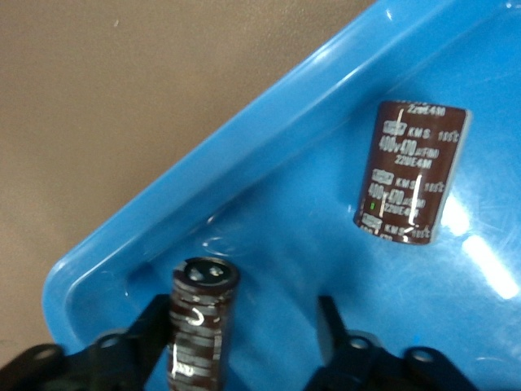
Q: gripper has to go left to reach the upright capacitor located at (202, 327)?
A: yes
